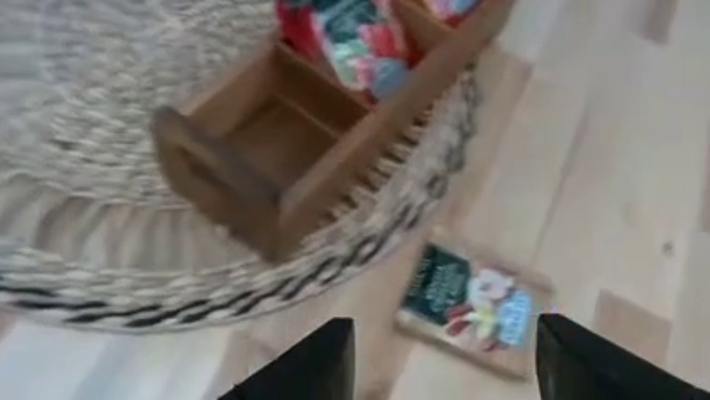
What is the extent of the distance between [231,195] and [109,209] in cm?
7.7

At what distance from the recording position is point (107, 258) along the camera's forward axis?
0.970ft

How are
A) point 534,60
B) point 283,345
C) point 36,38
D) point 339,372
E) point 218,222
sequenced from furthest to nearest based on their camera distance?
point 534,60 > point 36,38 > point 218,222 > point 283,345 > point 339,372

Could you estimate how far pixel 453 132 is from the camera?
1.190ft

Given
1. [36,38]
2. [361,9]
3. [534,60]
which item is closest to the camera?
[361,9]

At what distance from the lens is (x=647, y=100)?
40.7 cm

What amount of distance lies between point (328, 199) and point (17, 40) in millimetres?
206

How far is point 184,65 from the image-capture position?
1.181 ft

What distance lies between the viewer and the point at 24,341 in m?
0.27

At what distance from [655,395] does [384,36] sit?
0.965 feet

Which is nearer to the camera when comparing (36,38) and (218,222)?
(218,222)

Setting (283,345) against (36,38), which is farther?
(36,38)

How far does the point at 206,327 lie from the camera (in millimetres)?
287

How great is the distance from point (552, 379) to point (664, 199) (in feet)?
1.06

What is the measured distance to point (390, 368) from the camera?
288mm

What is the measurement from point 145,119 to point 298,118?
85 mm

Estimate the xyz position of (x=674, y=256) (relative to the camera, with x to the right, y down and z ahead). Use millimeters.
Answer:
(197, 35, 344)

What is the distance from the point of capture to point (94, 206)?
30.9 cm

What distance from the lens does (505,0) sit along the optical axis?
374mm

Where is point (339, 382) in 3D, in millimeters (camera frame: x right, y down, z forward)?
(-2, 28, 88)

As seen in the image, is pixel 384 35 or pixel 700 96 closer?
pixel 384 35

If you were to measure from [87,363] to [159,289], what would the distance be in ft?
0.15

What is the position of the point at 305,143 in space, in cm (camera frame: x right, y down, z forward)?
(-2.7, -3.1, 33.0)
